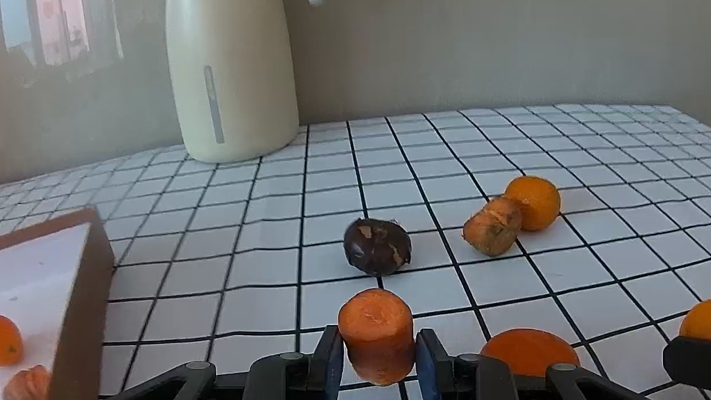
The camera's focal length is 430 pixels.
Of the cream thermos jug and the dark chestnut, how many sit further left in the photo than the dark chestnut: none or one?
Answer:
One.
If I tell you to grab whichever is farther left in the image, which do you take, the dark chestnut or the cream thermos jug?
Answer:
The cream thermos jug.
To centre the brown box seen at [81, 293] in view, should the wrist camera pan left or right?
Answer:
Left.
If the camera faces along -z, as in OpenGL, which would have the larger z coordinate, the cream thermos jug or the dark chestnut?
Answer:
The dark chestnut.
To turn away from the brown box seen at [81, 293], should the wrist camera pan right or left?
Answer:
Right.
